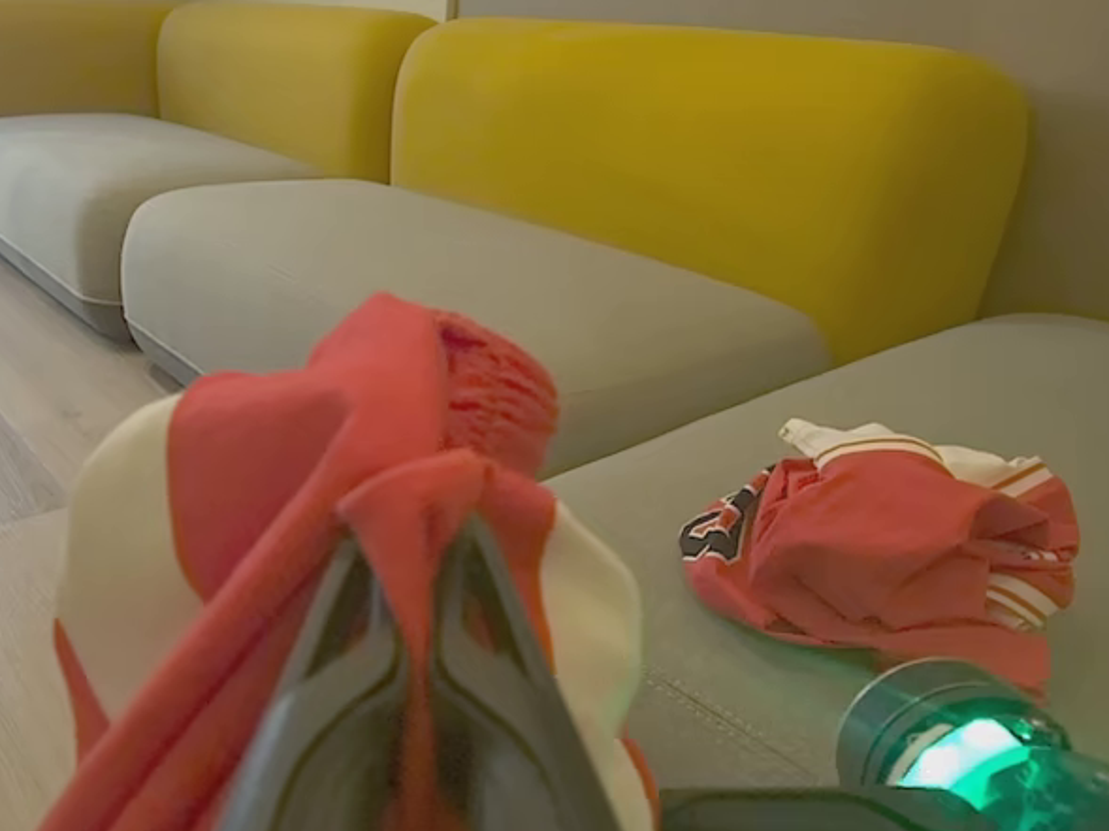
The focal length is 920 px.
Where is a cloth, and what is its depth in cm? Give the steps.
Pixel: (887, 549)
Edges: (859, 649), (904, 435)
Size in the image = sqrt((904 - 859)^2 + (649 - 435)^2) = 219 px
Real size ≈ 11.6 cm
Depth = focal length * real size / size in the image = 920 * 11.6 / 219 = 48.7 cm
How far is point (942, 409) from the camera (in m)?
0.85
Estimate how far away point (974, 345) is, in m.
1.04
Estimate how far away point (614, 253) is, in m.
1.35
